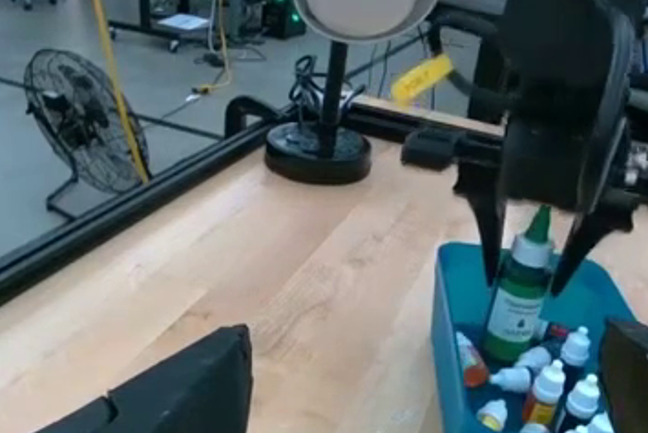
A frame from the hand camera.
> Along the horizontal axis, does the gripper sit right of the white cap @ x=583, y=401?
no
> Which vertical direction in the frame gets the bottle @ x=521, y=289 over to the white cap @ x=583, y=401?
down
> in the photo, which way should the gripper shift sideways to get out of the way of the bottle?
left
